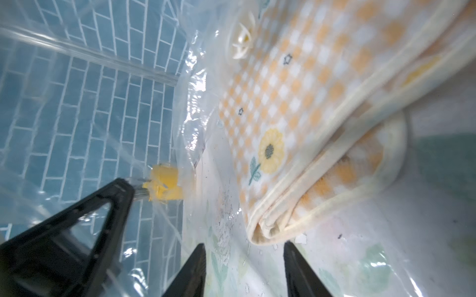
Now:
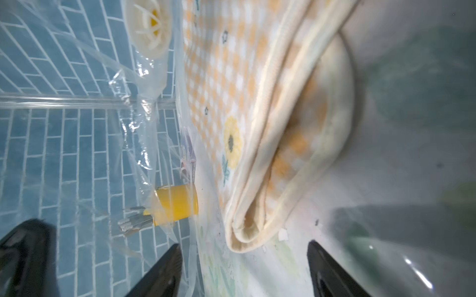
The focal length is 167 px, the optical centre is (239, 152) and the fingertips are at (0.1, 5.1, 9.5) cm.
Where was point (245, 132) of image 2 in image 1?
[291, 149]
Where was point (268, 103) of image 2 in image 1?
[330, 137]
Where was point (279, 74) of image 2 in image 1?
[347, 119]
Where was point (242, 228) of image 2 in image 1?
[272, 227]
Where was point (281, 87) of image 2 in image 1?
[344, 129]
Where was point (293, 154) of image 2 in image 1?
[338, 181]
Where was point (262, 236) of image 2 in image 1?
[281, 236]
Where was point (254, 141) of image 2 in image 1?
[306, 161]
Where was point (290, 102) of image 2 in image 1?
[349, 142]
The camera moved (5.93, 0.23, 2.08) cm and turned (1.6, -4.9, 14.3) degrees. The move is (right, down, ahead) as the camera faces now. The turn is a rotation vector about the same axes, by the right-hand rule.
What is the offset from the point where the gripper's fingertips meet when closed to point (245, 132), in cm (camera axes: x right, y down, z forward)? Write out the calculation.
In image 1: (291, 149)
Lens distortion: small
With the camera's turn undone = (291, 149) rotated by (-1.6, 4.9, -14.3) degrees = (305, 139)
Disparity in x = 305 − 245 = 60 px
Pixels from centre = 305 − 239 = 66 px
Depth = (focal length × move right − pixels from centre × move ahead) ÷ disparity = (167 × 5.93 − 66 × 2.08) ÷ 60 = (990.31 − 137.28) ÷ 60 = 853.03 ÷ 60 = 14.2 cm
Right of the camera = (x − centre x) × depth ÷ focal length = (245 − 239) × 14.2 ÷ 167 = 0.5 cm
Down from the camera = (y − centre y) × depth ÷ focal length = (132 − 152) × 14.2 ÷ 167 = -1.7 cm
From the fingertips = (right, down, depth) − fingertips = (0.5, -1.7, 14.2) − (0.1, 5.1, 9.5) = (0.4, -6.8, 4.7) cm
Between the fingers? no
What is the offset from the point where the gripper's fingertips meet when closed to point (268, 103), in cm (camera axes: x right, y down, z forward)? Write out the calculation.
In image 1: (330, 137)
Lens distortion: small
With the camera's turn undone = (330, 137) rotated by (-1.6, 4.9, -14.3) degrees = (342, 116)
Disparity in x = 342 − 268 = 74 px
Pixels from centre = 342 − 239 = 103 px
Depth = (focal length × move right − pixels from centre × move ahead) ÷ disparity = (167 × 5.93 − 103 × 2.08) ÷ 74 = (990.31 − 214.24) ÷ 74 = 776.07 ÷ 74 = 10.5 cm
Right of the camera ≈ 1.9 cm
Down from the camera ≈ -2.9 cm
From the fingertips = (right, down, depth) − fingertips = (1.9, -2.9, 10.5) − (0.1, 5.1, 9.5) = (1.8, -8.0, 1.0) cm
Between the fingers? no
